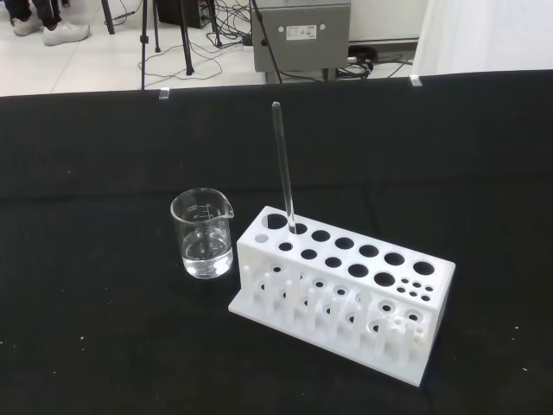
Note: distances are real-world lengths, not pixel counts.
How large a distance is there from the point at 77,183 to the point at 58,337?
0.30 meters

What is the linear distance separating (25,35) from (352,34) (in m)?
2.00

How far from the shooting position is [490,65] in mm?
1421

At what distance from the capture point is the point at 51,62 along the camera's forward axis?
2943 millimetres

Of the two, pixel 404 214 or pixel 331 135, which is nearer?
pixel 404 214

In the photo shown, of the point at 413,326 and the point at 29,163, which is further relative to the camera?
the point at 29,163

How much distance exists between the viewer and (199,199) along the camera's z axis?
0.66 m

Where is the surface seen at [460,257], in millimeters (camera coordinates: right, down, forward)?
(236, 64, 690)

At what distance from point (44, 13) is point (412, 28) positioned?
6.793 ft

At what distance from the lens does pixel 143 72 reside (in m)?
2.31

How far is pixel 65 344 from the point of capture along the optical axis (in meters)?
0.60

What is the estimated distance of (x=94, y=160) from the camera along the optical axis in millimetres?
883

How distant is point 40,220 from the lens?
770 millimetres

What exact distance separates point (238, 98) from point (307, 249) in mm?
533

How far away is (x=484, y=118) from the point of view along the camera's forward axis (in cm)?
95.3

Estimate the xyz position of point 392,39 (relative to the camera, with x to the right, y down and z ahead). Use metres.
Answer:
(0.586, -0.874, 2.743)

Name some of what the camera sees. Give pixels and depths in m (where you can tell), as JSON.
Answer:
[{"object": "small clear beaker", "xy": [203, 233]}, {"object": "white rack", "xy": [342, 289], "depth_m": 0.557}, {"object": "glass rod", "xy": [283, 164]}]

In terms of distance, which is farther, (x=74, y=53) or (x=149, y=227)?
(x=74, y=53)
